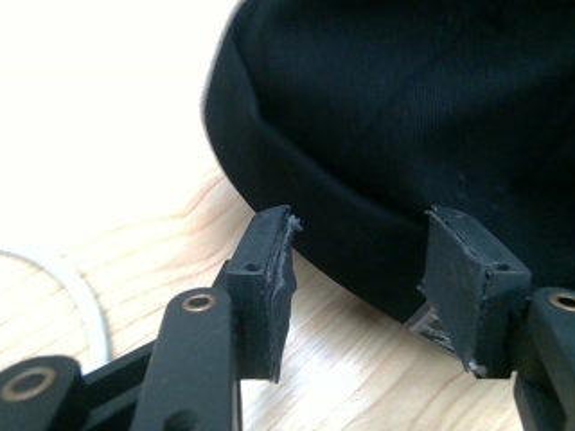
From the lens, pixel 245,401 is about 5.2 in away.
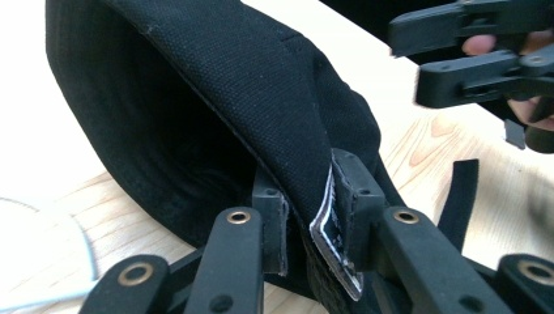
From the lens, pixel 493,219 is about 8.9 in away.
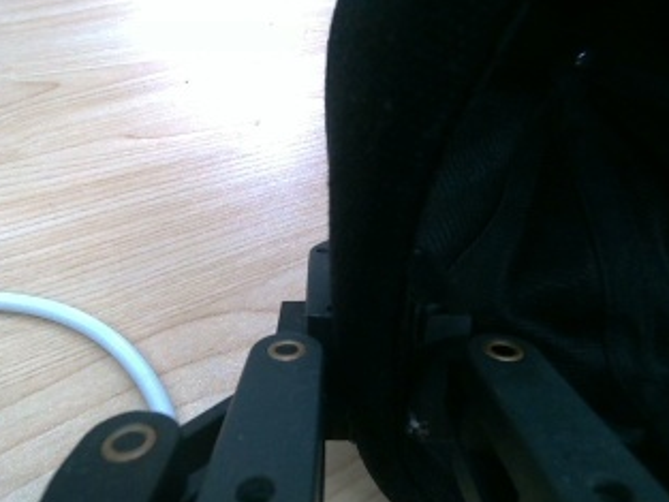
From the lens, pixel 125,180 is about 7.0 in away.
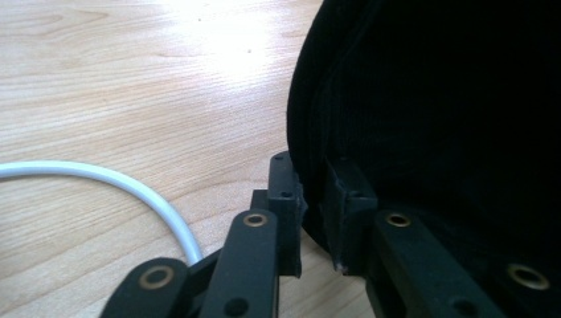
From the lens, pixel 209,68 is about 6.9 in away.
